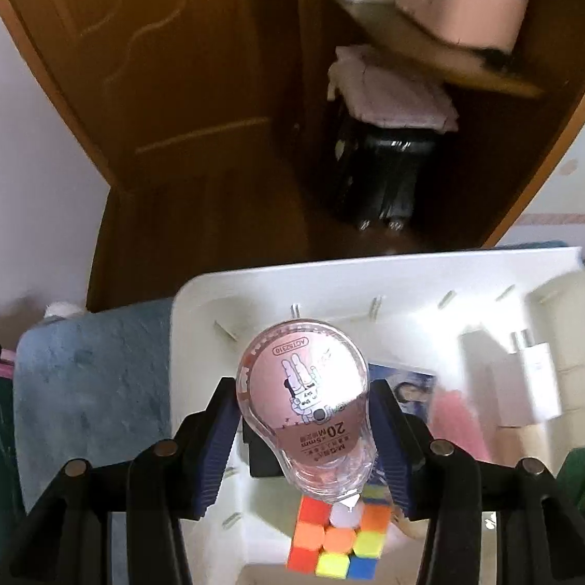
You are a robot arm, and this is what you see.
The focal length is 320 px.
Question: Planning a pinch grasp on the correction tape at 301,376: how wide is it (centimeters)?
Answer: About 4.0 centimeters.

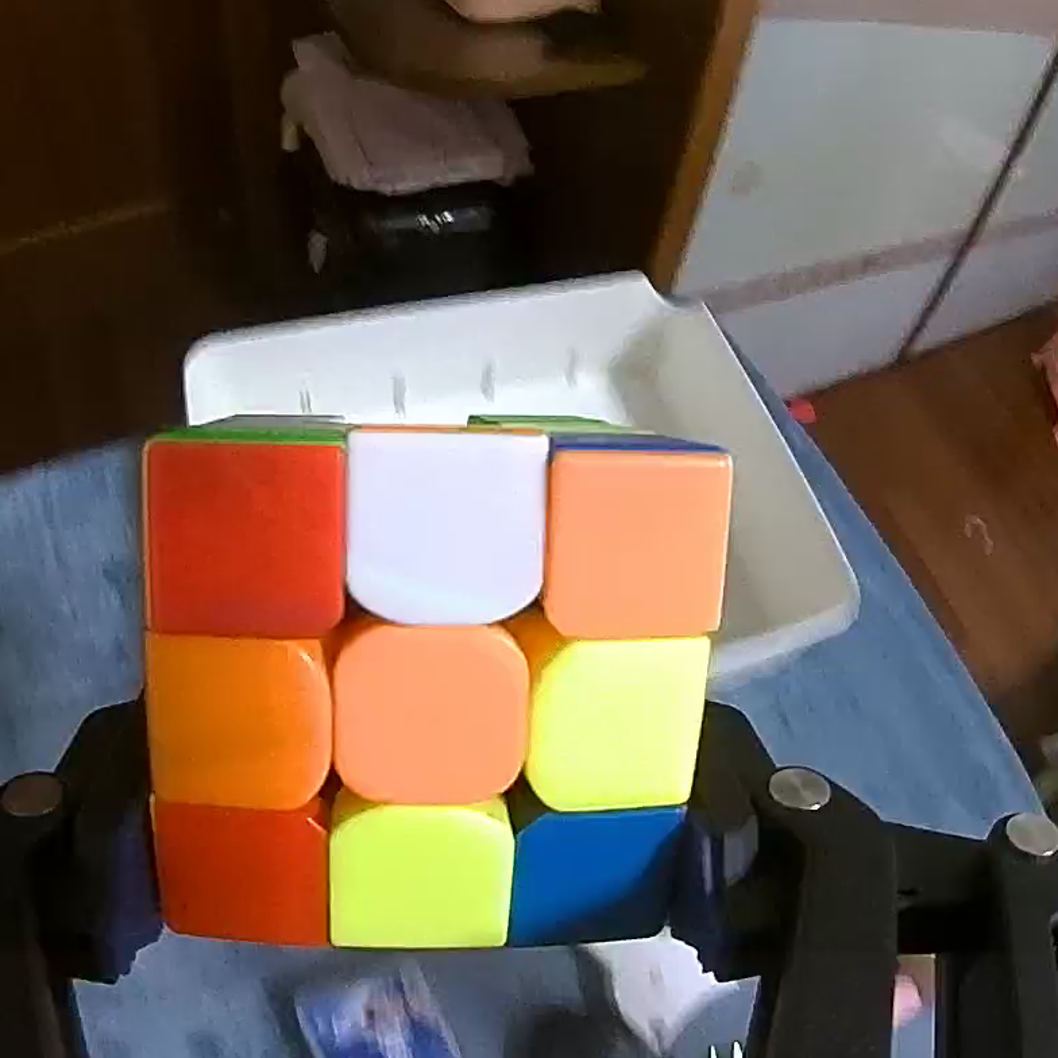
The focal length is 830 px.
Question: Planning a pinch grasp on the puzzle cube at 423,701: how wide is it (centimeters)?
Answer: About 1.7 centimeters.

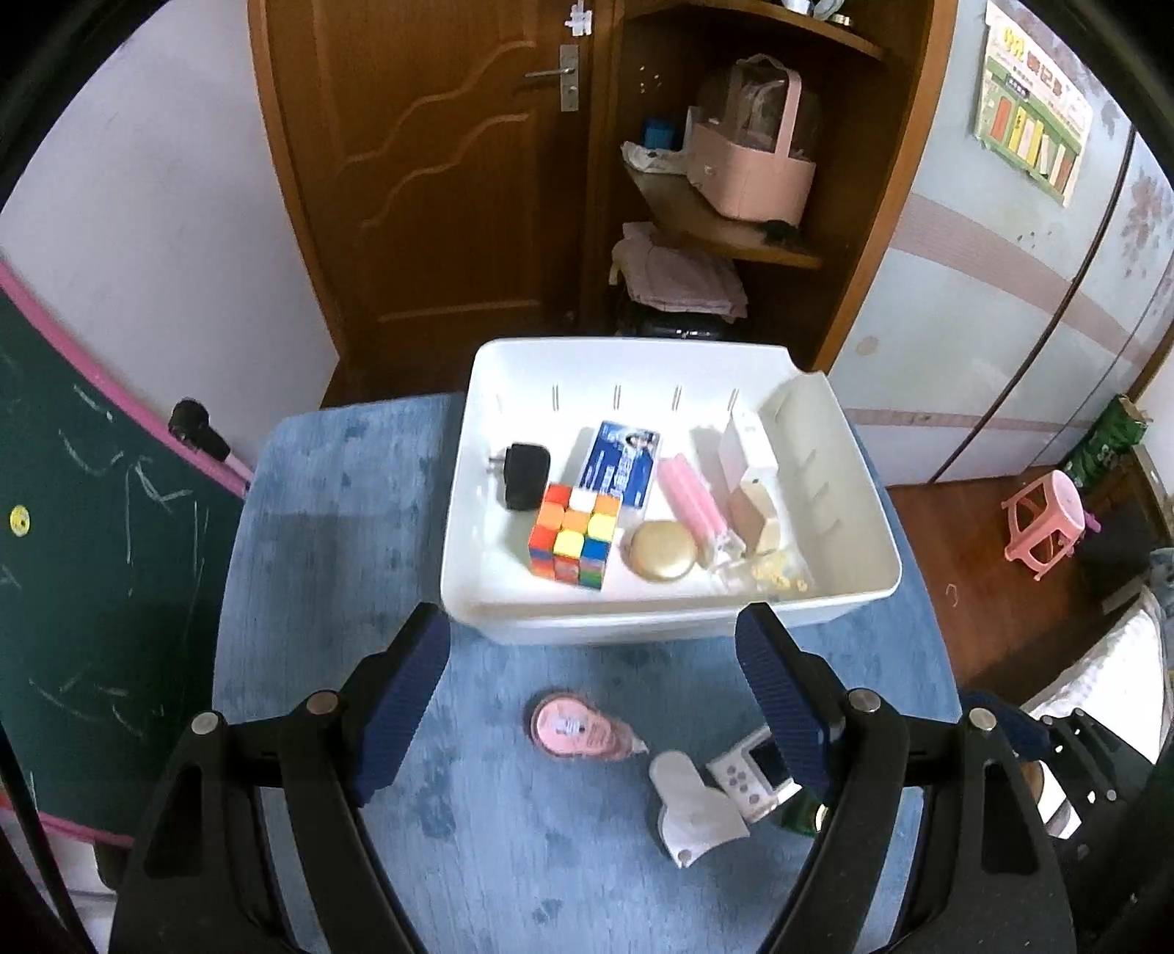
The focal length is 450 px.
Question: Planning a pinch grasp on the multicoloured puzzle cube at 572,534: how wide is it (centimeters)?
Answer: About 5.3 centimeters.

